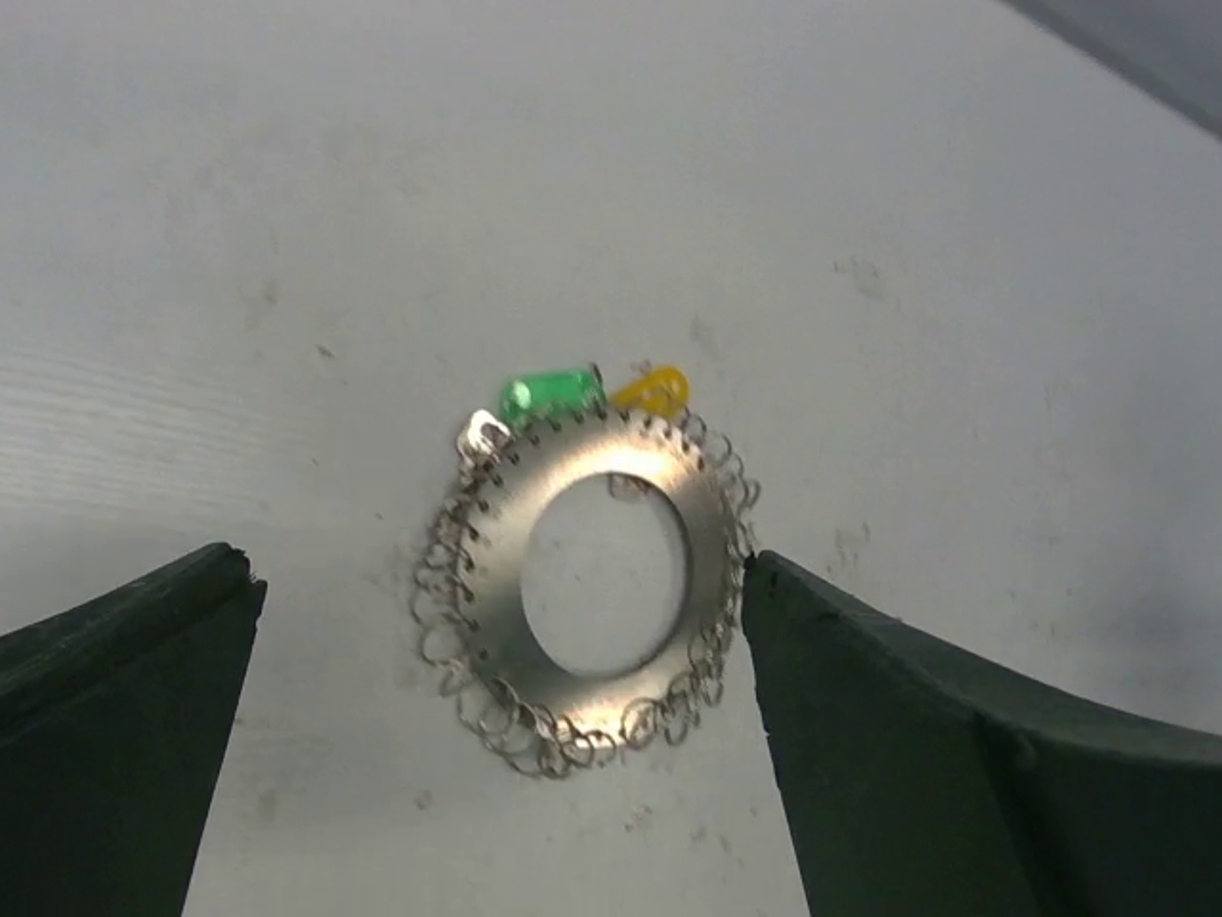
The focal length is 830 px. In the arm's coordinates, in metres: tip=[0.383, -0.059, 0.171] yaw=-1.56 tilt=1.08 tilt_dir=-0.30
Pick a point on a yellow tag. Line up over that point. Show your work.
Yellow tag: pixel (659, 392)
Spot straight below the gripper: (287, 561)
Gap right in the image ≈ 0.158 m
Gap up in the image ≈ 0.074 m
Image right, in the arm's axes = (cos(yaw), sin(yaw)) = (cos(-1.56), sin(-1.56)) = (0.011, -1.000)
Image up, in the arm's axes = (-sin(yaw), cos(yaw)) = (1.000, 0.011)
Move = gap right × image right + gap up × image up = 0.158 × (0.011, -1.000) + 0.074 × (1.000, 0.011) = (0.076, -0.157) m
New position = tip + move = (0.383, -0.059) + (0.076, -0.157) = (0.459, -0.216) m
Distance to move = √(0.076² + (-0.157)²) = 0.174 m
Already lined up (within 0.02 m)? 0.174 ≥ 0.02, so no
